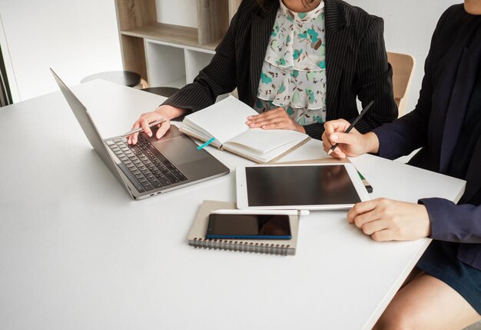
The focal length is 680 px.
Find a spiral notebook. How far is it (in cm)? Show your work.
Location: (238, 243)
Endpoints: (192, 225), (295, 245)
Apparent span = √((295 − 192)² + (245 − 225)²) = 105 px
Physical span ≈ 17.5 cm
Depth = focal length × physical span / apparent span = 680 × 17.5 / 105 = 113.3 cm
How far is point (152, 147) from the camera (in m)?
1.441
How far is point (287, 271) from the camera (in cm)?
109.9
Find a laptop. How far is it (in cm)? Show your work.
Location: (148, 156)
Endpoints: (51, 71), (223, 175)
Apparent span = √((223 − 51)² + (175 − 71)²) = 201 px
Physical span ≈ 39.9 cm
Depth = focal length × physical span / apparent span = 680 × 39.9 / 201 = 135.0 cm
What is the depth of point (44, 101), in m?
1.745
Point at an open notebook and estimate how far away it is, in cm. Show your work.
Location: (239, 131)
Endpoints: (187, 116), (302, 144)
Apparent span = √((302 − 187)² + (144 − 116)²) = 118 px
Physical span ≈ 25.5 cm
Depth = focal length × physical span / apparent span = 680 × 25.5 / 118 = 146.9 cm
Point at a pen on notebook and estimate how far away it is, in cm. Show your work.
Location: (262, 212)
Endpoints: (210, 212), (309, 212)
Apparent span = 309 − 210 = 99 px
Physical span ≈ 17.4 cm
Depth = focal length × physical span / apparent span = 680 × 17.4 / 99 = 119.5 cm
